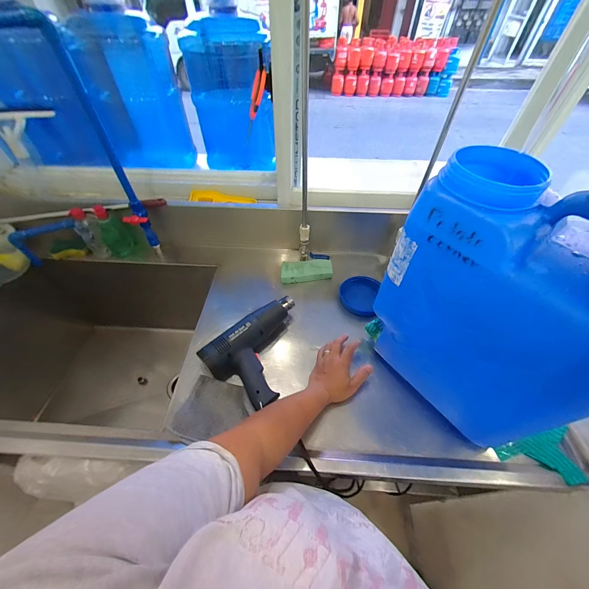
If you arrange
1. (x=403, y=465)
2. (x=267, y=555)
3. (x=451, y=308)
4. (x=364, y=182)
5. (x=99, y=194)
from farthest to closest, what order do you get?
(x=364, y=182), (x=99, y=194), (x=403, y=465), (x=451, y=308), (x=267, y=555)

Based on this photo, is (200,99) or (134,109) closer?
(200,99)

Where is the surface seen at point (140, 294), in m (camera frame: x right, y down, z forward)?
(-0.661, 0.001, 1.143)

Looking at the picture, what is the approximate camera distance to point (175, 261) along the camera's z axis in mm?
896

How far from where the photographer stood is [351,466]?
1.556 ft

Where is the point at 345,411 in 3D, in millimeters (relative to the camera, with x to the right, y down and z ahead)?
(106, 242, 549)

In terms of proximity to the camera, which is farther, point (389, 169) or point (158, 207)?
point (389, 169)

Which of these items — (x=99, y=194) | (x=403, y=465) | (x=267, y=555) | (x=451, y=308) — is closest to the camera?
(x=267, y=555)

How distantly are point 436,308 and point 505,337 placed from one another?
0.290ft

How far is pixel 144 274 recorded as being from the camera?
1117 millimetres

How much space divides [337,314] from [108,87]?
101.6 centimetres

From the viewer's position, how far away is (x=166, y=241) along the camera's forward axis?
2.741 feet

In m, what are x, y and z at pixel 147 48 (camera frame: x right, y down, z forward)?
(-0.413, -0.688, 0.744)

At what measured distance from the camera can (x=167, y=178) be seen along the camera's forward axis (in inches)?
31.50

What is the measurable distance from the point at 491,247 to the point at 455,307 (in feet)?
0.306

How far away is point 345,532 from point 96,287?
1072mm

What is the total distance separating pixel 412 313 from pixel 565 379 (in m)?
0.192

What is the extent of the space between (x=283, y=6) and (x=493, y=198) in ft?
1.655

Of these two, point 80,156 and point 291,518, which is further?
point 80,156

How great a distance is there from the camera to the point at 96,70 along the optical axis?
0.802 meters

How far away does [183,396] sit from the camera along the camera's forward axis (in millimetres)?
544

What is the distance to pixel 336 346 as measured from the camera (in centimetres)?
58.4

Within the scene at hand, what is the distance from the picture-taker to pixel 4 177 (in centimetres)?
76.7
